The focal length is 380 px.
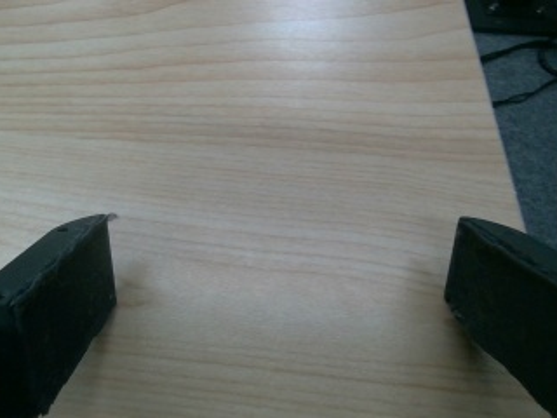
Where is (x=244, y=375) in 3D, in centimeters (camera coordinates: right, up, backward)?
(-0.8, -4.0, -9.1)

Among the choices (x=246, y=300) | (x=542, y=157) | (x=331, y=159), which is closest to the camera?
(x=246, y=300)

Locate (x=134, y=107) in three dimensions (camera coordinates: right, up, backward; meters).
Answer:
(-0.050, 0.035, -0.127)

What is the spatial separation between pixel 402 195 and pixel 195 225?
63 millimetres

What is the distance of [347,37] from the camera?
0.490 ft

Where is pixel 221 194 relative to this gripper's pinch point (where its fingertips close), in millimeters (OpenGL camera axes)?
(-17, 11, -1)

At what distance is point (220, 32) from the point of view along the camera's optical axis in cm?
14.7

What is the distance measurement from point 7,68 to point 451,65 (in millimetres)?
165

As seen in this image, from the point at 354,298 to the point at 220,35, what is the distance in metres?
0.11

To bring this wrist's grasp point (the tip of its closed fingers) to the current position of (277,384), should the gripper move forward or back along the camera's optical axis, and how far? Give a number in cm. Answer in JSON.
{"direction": "back", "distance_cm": 2.1}

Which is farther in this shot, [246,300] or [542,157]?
[542,157]

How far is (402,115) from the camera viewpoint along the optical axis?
0.436 ft

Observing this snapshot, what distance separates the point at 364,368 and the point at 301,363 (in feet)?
0.05

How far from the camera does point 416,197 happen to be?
11.8cm

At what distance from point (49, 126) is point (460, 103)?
142 mm

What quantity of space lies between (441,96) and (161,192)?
10.2 cm

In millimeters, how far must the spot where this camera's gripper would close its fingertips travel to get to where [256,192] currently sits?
13

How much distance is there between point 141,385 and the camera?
8.8 cm

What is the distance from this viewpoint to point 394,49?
0.485 ft

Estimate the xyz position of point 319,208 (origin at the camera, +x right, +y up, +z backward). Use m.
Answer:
(0.012, 0.000, -0.114)

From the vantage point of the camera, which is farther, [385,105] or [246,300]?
[385,105]

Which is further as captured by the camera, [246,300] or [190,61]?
[190,61]

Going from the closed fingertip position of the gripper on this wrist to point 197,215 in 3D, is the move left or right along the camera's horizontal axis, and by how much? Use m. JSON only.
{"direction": "left", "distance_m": 0.024}

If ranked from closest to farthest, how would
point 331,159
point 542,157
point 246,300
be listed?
point 246,300 → point 331,159 → point 542,157

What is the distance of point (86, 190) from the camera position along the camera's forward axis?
111mm

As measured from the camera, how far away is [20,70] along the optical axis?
0.433 feet

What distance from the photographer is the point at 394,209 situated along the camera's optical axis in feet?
0.38
